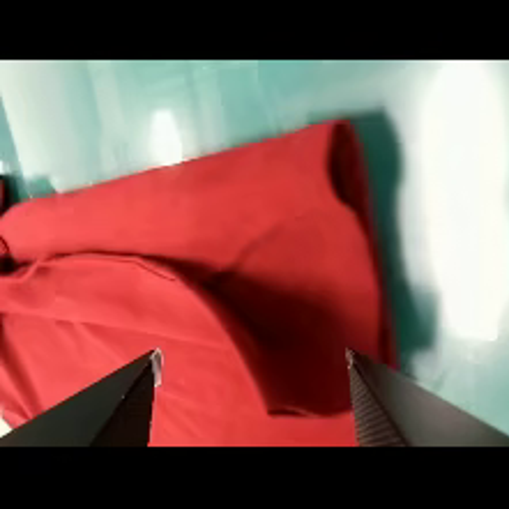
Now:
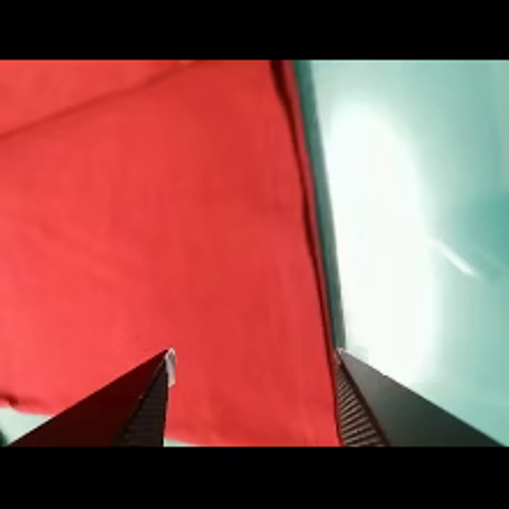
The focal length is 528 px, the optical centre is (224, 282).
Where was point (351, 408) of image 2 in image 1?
on the gripper
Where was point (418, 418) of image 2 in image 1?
on the gripper
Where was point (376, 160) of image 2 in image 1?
[439, 261]
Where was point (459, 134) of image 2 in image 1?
out of view
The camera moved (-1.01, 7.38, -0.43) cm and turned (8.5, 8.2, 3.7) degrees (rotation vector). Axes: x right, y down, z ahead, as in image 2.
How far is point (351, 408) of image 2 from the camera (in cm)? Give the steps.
Match in image 1: it moves with the camera, so can't triangulate
Depth by eye ~ 15.5 cm
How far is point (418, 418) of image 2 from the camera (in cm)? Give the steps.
Match in image 1: it moves with the camera, so can't triangulate
Depth by eye ~ 11.8 cm
